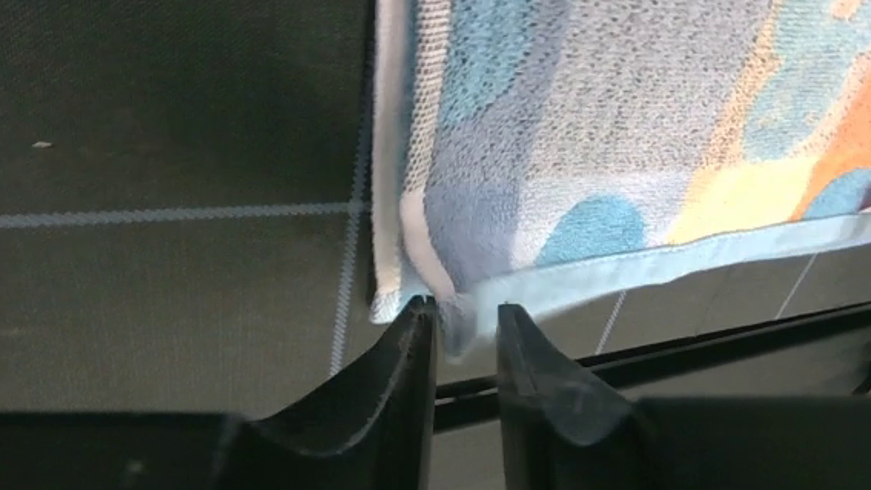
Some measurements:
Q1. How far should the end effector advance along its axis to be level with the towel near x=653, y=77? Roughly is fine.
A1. Estimated 5 centimeters.

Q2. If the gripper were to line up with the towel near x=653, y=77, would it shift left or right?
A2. From what I can see, right.

